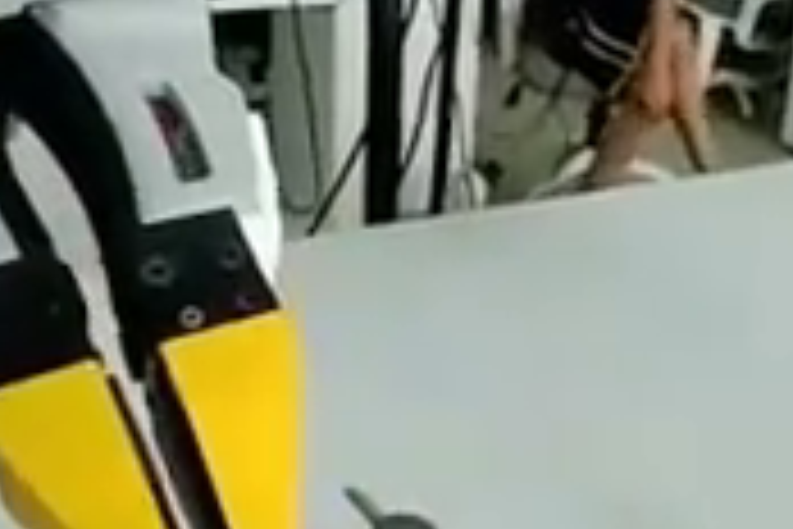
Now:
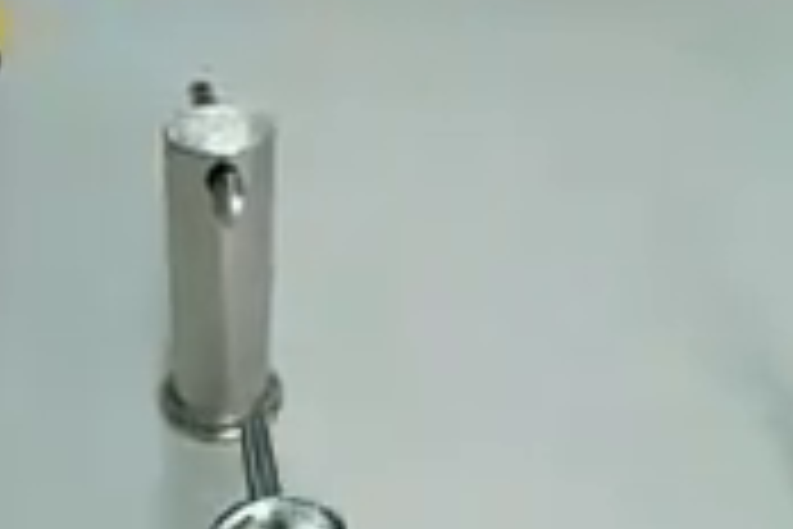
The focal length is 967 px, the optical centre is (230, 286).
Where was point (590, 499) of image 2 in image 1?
out of view
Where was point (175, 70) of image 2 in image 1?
hidden
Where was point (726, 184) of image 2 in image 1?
[622, 427]
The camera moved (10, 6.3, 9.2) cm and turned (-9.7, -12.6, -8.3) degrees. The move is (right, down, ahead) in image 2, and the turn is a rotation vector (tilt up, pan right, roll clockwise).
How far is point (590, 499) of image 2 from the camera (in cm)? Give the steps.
Match in image 1: out of view, so can't triangulate
Depth by eye ~ 17.9 cm
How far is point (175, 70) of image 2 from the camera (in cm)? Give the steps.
Match in image 1: hidden, so can't triangulate
Depth by eye ~ 34.9 cm
